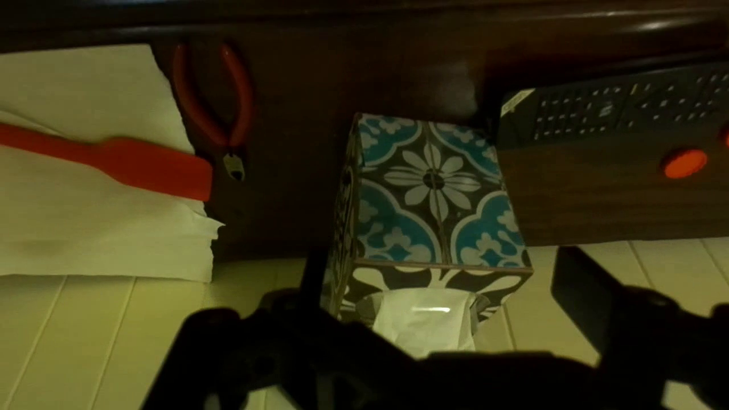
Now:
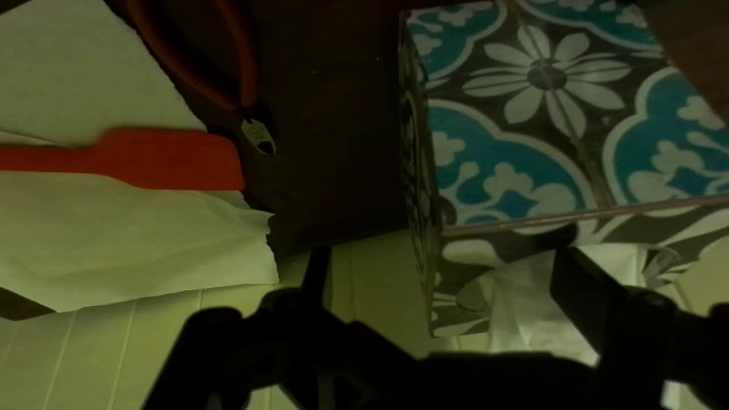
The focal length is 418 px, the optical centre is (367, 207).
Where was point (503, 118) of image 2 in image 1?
[403, 200]
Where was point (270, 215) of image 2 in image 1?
[221, 225]
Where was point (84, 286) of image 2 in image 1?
[25, 254]
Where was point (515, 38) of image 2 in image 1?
[422, 150]
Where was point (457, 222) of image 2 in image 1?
[364, 256]
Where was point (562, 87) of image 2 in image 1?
[440, 189]
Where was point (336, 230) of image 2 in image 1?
[270, 247]
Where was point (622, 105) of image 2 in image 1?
[469, 207]
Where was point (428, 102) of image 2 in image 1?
[362, 180]
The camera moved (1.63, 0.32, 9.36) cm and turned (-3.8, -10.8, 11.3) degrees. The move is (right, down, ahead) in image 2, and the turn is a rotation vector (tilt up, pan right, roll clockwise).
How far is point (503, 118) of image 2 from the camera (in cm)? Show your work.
Match in image 1: (403, 200)
Lens distortion: small
Corrected for the turn = (403, 200) rotated by (3.8, 10.8, -11.3) degrees = (479, 156)
Shift in y = 156 - 118 = 38 px
Pixels from centre = 156 - 207 = -51 px
Depth = (focal length × move down - pixels from centre × move ahead) / shift = (418 × 0.32 - (-51) × 9.36) / 38 = (133.76 - (-477.36)) / 38 = 611.12 / 38 = 16.1 cm
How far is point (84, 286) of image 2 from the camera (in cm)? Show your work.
Match in image 1: (25, 254)
Lens distortion: small
Corrected for the turn = (25, 254) rotated by (3.8, 10.8, -11.3) degrees = (153, 273)
Shift in x = 153 - 84 = 69 px
Pixels from centre = 153 - 367 = -214 px
Depth = (focal length × move right - pixels from centre × move ahead) / shift = (418 × 1.63 - (-214) × 9.36) / 69 = (681.34 - (-2003.04)) / 69 = 2684.38 / 69 = 38.9 cm
